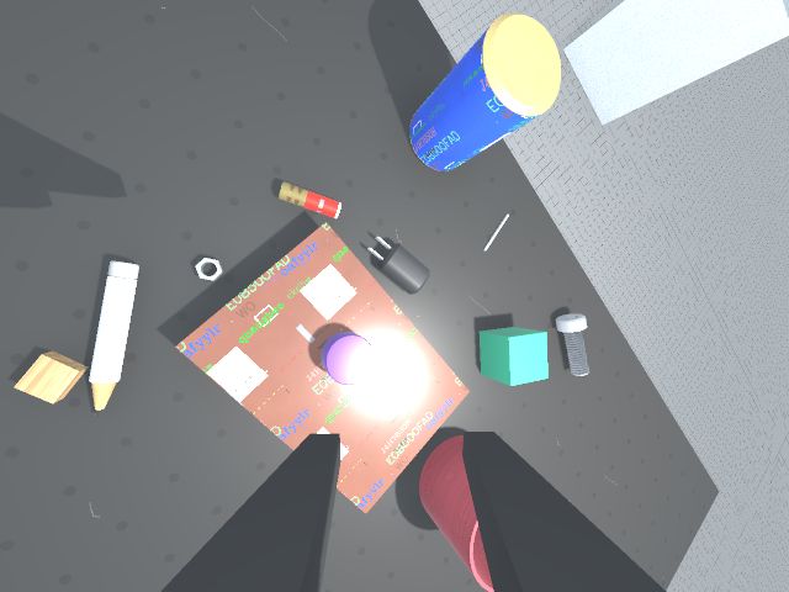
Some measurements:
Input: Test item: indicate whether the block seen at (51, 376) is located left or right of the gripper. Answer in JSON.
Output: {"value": "left"}
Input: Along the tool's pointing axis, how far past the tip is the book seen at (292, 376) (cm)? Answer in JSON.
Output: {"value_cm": 15.6}
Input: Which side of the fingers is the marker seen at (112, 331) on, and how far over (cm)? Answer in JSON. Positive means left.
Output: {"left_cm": 19.2}
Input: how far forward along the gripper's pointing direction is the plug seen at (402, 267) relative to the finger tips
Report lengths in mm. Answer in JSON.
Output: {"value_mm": 220}
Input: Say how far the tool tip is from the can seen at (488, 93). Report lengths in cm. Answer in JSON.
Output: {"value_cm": 22.4}
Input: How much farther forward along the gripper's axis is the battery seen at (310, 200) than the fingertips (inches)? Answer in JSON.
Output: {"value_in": 8.5}
